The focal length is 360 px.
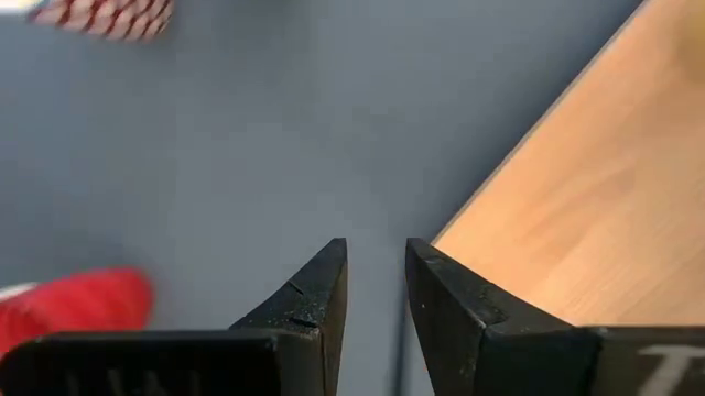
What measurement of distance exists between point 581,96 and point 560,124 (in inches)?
0.83

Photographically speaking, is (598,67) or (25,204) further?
(25,204)

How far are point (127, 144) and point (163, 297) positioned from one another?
0.507 feet

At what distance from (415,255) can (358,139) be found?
217 mm

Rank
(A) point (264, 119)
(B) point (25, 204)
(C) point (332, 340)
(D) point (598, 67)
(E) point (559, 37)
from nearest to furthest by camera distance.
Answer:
(C) point (332, 340) → (D) point (598, 67) → (E) point (559, 37) → (A) point (264, 119) → (B) point (25, 204)

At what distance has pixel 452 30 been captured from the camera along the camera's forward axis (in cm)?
27.3

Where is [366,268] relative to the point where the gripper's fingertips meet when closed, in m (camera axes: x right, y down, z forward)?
(0.004, 0.043, 0.205)

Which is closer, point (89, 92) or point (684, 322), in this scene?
point (684, 322)

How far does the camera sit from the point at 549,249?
243 mm

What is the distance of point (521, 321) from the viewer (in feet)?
0.194

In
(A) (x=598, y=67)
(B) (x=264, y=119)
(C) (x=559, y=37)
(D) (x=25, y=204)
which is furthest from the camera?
(D) (x=25, y=204)

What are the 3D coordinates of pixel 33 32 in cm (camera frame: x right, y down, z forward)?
(-30.4, -15.9, 34.3)

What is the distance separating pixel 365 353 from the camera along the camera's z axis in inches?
12.89

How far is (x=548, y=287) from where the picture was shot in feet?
0.810

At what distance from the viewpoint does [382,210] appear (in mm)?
304

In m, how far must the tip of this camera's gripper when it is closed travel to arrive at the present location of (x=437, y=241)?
0.157

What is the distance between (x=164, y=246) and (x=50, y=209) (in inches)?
5.40

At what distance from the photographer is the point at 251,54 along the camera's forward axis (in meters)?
0.306

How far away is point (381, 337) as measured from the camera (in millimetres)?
322

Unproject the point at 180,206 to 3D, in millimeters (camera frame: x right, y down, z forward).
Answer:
(-161, 8, 340)

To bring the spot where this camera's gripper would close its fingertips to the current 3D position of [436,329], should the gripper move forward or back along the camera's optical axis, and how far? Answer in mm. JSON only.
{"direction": "back", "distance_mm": 29}

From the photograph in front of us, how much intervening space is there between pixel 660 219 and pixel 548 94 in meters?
0.112

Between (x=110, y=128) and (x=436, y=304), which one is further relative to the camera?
(x=110, y=128)

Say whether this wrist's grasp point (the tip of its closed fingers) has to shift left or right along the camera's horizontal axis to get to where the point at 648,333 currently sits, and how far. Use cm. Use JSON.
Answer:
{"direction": "right", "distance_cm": 1.9}

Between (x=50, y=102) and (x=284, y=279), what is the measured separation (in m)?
0.291

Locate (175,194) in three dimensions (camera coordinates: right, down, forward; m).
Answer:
(-0.165, -0.004, 0.339)

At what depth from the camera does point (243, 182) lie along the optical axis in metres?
0.324
